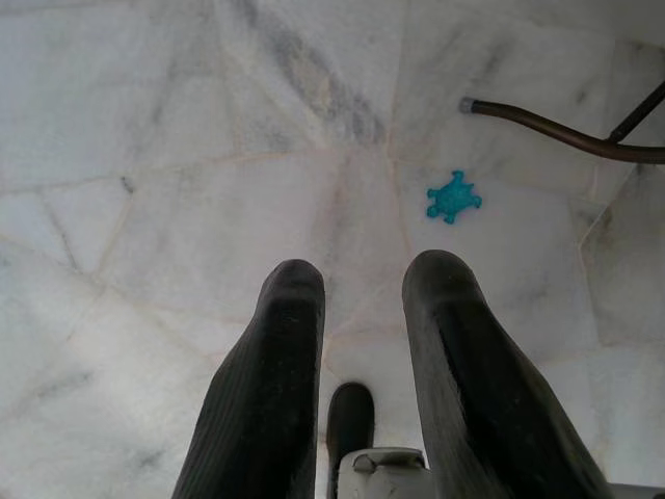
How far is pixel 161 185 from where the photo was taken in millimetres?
680

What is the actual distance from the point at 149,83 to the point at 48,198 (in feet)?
0.79

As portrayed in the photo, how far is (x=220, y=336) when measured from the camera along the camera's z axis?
2.144 ft

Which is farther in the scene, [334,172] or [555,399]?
[334,172]

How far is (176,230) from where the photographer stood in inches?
26.42

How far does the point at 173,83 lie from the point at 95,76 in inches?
5.01

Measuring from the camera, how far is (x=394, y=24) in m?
0.74

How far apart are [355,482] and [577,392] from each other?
497 millimetres

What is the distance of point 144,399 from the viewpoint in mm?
638

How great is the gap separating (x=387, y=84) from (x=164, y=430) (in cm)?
65.2

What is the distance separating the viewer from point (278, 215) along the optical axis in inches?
26.83

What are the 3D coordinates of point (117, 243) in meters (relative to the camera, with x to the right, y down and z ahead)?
(-0.338, -0.008, 0.664)

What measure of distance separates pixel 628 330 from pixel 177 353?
0.72 meters

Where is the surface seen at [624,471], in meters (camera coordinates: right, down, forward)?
(0.452, 0.348, 0.669)

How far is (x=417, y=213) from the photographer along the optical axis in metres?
0.69

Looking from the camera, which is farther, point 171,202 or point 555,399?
point 171,202

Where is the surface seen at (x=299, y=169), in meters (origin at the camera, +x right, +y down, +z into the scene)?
(-0.058, -0.128, 0.693)

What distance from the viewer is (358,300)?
0.67 meters

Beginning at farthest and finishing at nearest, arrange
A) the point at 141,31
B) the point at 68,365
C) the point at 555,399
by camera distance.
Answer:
the point at 141,31 → the point at 68,365 → the point at 555,399

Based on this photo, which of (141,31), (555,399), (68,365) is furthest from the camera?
(141,31)

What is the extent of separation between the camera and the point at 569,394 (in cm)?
68.0

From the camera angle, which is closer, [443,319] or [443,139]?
[443,319]

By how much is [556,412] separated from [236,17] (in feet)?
2.65
